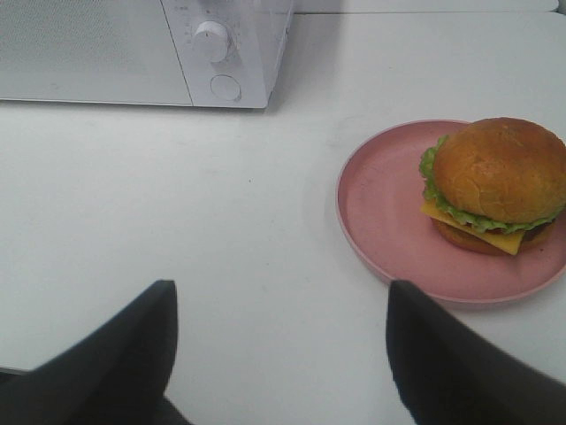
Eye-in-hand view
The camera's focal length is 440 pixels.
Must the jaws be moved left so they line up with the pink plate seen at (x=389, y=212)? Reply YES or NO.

NO

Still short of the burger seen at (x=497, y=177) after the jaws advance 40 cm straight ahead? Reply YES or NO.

NO

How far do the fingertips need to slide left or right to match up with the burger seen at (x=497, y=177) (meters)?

0.161 m right

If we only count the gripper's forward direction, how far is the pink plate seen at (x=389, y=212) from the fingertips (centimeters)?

Approximately 28.6 cm

